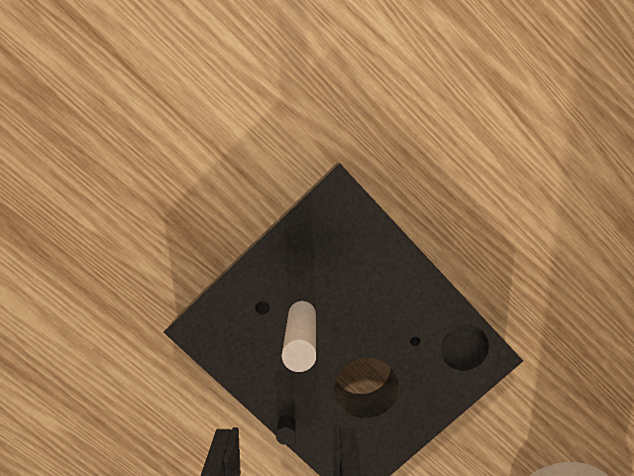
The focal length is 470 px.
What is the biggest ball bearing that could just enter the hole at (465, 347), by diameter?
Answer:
3.0 centimetres
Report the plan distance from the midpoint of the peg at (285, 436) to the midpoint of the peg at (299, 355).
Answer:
7.2 centimetres
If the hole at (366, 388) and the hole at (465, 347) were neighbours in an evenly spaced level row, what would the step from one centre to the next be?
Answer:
6.6 centimetres
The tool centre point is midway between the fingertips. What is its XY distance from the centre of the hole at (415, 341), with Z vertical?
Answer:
7.5 centimetres
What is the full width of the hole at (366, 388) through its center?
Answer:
4.1 centimetres
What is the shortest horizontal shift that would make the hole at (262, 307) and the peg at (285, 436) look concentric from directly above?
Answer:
7.7 centimetres
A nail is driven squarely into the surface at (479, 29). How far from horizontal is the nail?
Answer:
90 degrees
